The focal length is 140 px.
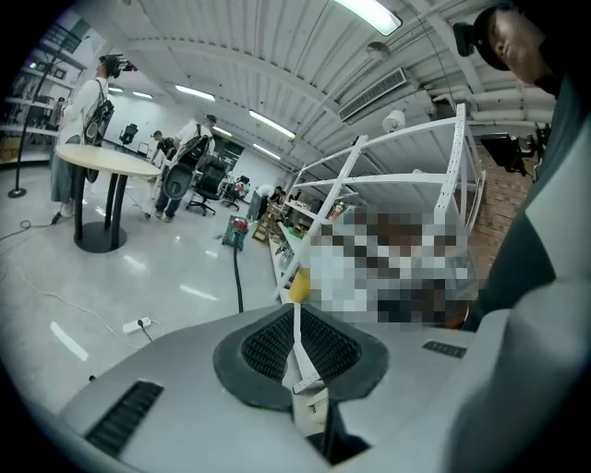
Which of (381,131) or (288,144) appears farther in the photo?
(288,144)

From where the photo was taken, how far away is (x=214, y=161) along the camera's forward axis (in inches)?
106.87

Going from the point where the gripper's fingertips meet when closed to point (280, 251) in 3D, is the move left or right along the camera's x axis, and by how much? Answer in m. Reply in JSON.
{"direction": "left", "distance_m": 0.286}

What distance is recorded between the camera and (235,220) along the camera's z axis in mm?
2064

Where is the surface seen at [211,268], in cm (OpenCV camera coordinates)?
(-96.5, 36.2, 139.9)

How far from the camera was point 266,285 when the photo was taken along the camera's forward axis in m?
1.68

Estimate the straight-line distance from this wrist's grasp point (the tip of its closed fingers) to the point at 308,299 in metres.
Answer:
1.38

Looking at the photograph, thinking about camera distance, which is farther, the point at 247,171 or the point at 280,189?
the point at 247,171

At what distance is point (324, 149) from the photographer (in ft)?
12.05

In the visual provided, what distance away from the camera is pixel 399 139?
81.9 centimetres

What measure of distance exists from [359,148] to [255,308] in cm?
187.1

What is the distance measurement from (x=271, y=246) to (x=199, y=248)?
129.8cm

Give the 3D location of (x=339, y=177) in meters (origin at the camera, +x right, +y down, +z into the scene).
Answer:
(0.426, -0.594, 1.341)

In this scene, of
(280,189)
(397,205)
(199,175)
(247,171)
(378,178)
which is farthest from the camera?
(247,171)

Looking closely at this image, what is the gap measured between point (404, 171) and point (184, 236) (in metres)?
2.77

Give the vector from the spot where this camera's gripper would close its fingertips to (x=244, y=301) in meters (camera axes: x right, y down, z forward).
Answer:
(-0.524, 0.584, 1.128)

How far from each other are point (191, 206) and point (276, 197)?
103.33 inches

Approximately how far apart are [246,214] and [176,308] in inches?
167.96

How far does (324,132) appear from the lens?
286.9cm

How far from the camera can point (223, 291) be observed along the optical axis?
1203 millimetres

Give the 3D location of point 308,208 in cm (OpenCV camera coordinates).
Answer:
(19.7, -48.4, 241.9)

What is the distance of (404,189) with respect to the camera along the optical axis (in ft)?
2.52

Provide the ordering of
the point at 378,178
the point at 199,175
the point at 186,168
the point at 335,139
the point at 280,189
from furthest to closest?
1. the point at 280,189
2. the point at 335,139
3. the point at 199,175
4. the point at 186,168
5. the point at 378,178

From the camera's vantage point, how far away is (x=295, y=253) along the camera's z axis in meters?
1.52

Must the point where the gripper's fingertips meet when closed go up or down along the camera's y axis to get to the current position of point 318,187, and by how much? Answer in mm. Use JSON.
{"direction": "up", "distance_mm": 813}

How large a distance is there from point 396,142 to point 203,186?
11.462 ft

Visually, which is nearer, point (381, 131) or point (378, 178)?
point (378, 178)
